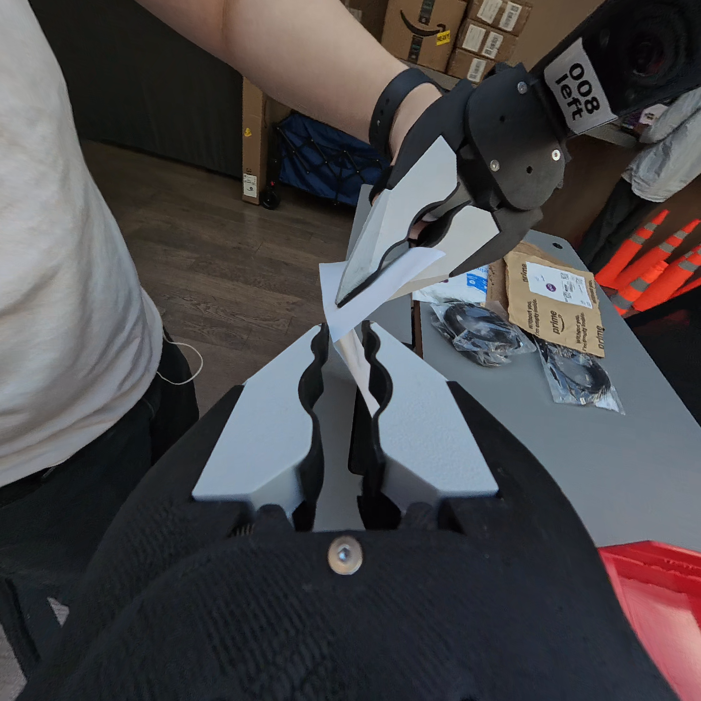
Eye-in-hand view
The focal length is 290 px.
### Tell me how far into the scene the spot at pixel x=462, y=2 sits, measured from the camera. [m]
About 1.765 m from the camera.

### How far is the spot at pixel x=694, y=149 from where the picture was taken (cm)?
Depth: 175.7 cm.

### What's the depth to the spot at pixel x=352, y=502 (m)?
It's about 0.362 m away.

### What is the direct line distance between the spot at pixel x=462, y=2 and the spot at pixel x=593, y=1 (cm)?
It comes to 266.7 cm.

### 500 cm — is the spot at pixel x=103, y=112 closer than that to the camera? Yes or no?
yes

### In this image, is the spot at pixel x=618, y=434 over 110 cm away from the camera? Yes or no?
no

